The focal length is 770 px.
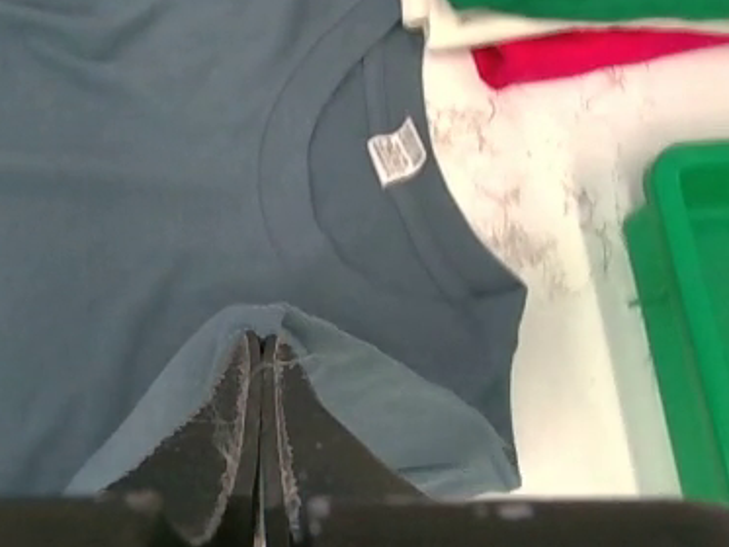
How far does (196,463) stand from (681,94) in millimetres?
416

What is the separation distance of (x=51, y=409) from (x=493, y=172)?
24.9 centimetres

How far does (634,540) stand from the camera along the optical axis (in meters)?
0.035

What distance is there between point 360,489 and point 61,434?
0.977 ft

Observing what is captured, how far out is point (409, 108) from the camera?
409mm

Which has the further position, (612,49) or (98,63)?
(612,49)

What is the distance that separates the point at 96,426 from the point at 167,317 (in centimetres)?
6.0

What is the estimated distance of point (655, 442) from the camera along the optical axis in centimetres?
38.5

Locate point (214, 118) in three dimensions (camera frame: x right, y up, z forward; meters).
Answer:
(-0.078, 0.081, 0.390)

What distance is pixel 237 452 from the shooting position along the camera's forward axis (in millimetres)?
91

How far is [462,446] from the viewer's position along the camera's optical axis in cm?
34.9

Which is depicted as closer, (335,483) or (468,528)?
(468,528)

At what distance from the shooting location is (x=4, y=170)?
36.5 centimetres

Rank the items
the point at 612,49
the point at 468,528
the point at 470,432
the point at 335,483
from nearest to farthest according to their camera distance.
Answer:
the point at 468,528
the point at 335,483
the point at 470,432
the point at 612,49

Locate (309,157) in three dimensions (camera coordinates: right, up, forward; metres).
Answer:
(-0.029, 0.060, 0.394)

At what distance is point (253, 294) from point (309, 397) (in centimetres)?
26.3

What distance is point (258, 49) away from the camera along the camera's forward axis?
404mm

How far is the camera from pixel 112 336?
0.354m

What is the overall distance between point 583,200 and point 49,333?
27.7 centimetres

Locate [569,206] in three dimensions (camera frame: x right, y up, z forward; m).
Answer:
(0.105, 0.035, 0.409)

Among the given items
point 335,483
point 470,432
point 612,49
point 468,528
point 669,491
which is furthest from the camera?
point 612,49

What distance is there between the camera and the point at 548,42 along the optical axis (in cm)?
40.2

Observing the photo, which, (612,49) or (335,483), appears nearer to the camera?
(335,483)
